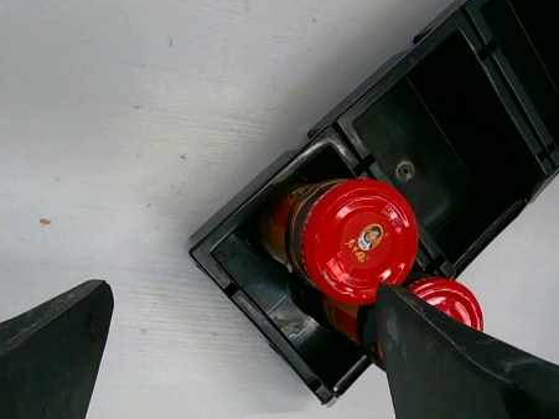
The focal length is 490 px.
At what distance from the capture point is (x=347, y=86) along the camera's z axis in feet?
1.30

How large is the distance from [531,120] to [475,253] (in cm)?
10.9

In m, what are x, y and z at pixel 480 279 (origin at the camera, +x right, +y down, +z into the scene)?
(0.185, 0.065, 0.453)

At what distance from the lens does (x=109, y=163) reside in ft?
1.11

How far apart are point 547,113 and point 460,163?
10.4 cm

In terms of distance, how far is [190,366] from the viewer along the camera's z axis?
367mm

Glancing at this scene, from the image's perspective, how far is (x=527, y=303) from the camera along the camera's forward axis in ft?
1.55

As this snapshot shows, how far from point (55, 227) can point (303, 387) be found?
233 mm

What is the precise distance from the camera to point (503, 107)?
35.3 cm

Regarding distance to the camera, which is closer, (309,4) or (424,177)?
(309,4)

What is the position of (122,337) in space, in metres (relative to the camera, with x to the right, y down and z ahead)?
(-0.116, 0.095, 0.348)

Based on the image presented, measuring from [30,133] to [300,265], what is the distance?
0.21 metres

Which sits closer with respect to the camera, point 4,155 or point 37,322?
point 37,322

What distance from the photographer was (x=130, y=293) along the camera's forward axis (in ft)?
1.14

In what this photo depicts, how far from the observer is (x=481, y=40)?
0.34 meters

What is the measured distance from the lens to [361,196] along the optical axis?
0.820 feet

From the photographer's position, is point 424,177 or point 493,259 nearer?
point 424,177
